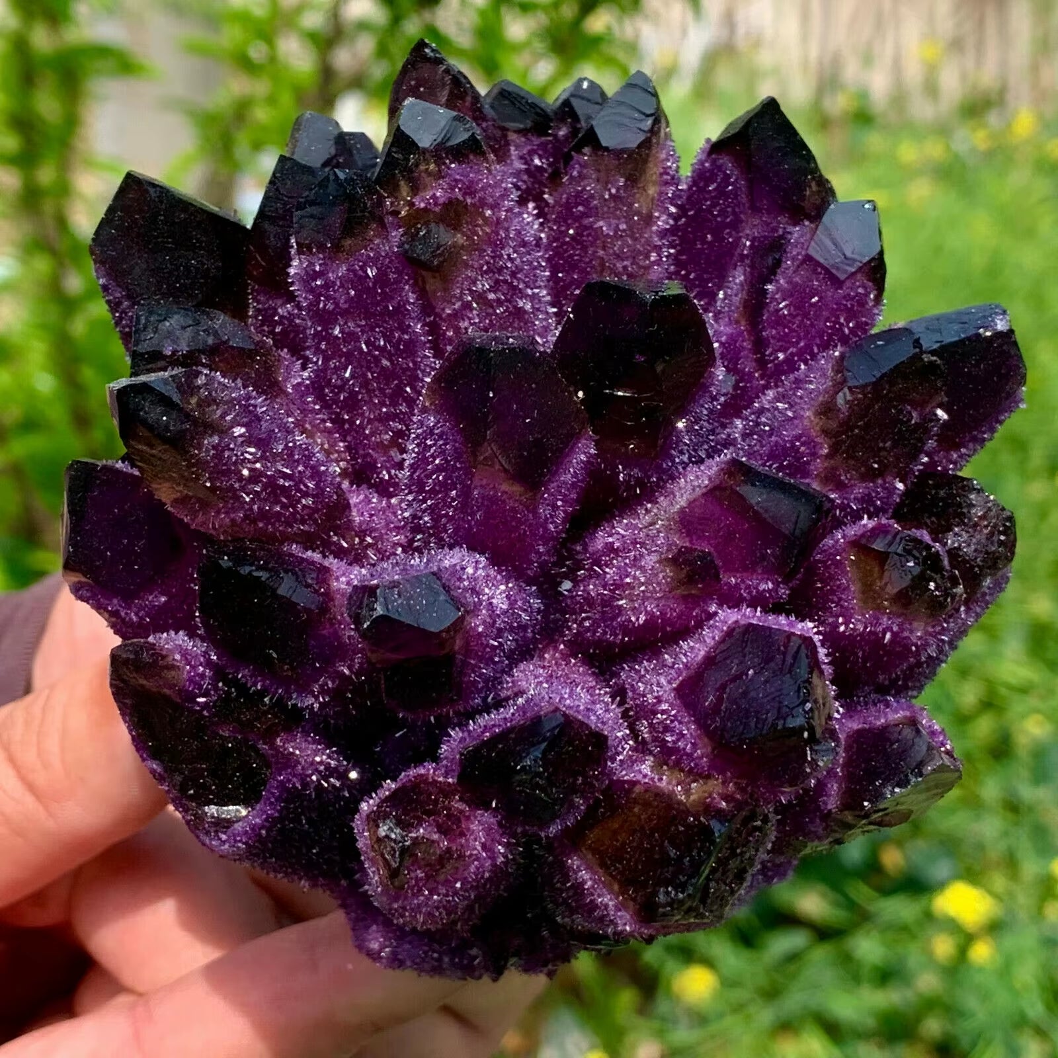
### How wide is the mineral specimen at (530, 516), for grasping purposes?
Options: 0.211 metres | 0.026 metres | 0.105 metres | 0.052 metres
0.105 metres

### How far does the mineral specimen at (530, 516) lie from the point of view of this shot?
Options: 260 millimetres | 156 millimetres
156 millimetres

